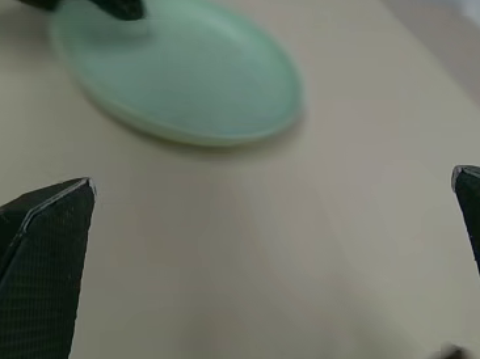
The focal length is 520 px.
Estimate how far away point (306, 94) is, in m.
0.45
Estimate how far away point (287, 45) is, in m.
0.51
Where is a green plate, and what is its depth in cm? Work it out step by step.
Location: (192, 74)
Edge pixels: (52, 16), (298, 115)
Span in pixels = √((298 - 52)² + (115 - 16)²) = 265 px
True span ≈ 19.8 cm
Depth = focal length × true span / span in pixels = 520 × 19.8 / 265 = 38.9 cm
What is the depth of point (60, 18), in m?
0.38
